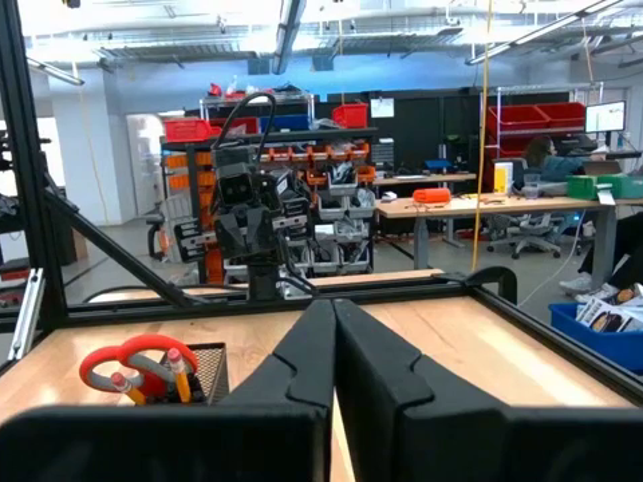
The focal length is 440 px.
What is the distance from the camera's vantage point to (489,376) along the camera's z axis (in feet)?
1.693

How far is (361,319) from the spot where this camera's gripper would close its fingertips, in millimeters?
20

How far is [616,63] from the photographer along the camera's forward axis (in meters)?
4.906

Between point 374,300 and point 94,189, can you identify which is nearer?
point 374,300

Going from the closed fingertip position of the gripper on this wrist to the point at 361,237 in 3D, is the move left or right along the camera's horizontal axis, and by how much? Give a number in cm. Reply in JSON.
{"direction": "right", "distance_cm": 20.3}

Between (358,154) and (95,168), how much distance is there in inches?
140.38

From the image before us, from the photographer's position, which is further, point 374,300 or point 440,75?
point 440,75

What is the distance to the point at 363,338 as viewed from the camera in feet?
0.266

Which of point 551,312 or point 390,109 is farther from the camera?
point 390,109

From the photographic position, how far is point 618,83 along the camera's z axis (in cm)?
491.0

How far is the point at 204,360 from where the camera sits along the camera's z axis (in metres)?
0.361

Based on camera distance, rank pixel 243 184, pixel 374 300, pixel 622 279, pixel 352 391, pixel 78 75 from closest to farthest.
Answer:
1. pixel 352 391
2. pixel 243 184
3. pixel 374 300
4. pixel 622 279
5. pixel 78 75

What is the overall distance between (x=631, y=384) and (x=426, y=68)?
16.433 ft

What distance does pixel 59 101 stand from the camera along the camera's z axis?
14.742 ft

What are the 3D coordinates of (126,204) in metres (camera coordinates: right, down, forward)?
(-2.238, -0.422, 4.798)

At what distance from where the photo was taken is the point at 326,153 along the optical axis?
2.300 m

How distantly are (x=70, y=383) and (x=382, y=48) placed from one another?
5022mm

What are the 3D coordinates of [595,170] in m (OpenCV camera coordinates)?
(1.612, -0.416, 2.690)

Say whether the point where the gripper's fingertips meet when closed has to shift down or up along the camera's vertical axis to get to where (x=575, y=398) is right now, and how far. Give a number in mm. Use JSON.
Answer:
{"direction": "down", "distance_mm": 144}

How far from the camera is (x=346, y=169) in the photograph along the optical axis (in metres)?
2.282

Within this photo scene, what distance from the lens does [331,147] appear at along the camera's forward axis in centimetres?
232.1

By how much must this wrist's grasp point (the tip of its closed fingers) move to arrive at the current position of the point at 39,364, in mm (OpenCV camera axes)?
(-387, 150, 448)

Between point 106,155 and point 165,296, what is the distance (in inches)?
181.49

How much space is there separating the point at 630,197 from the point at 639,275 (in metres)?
0.412

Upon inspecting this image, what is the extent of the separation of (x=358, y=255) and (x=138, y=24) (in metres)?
3.514

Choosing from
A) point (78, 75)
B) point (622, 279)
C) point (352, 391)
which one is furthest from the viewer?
point (78, 75)

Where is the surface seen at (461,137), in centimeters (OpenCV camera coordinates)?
(148.9, -111.6, 479.8)
